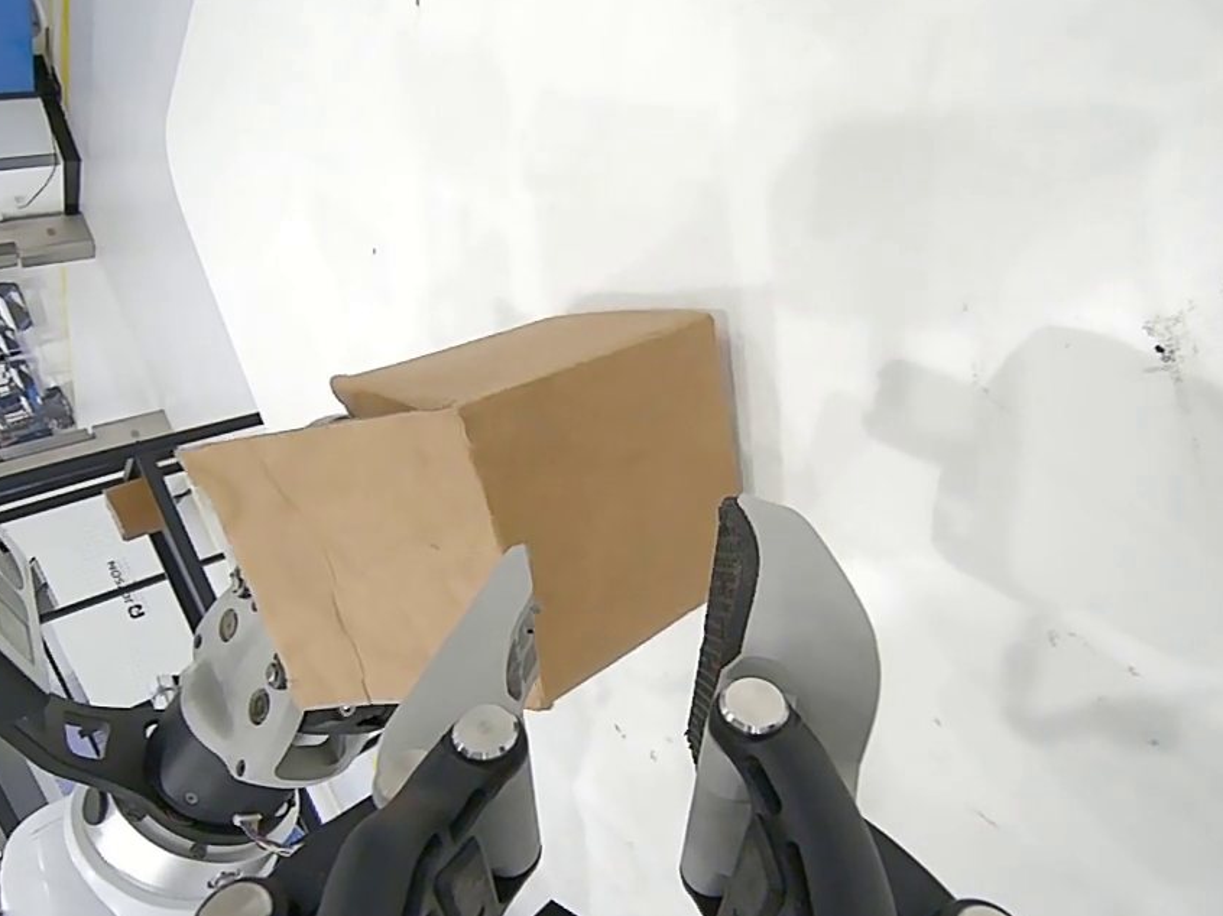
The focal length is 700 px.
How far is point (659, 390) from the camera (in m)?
0.18
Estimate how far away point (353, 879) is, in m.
0.07
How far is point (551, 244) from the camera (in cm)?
23.6
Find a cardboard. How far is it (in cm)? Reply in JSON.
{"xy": [580, 438], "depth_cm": 16.0}
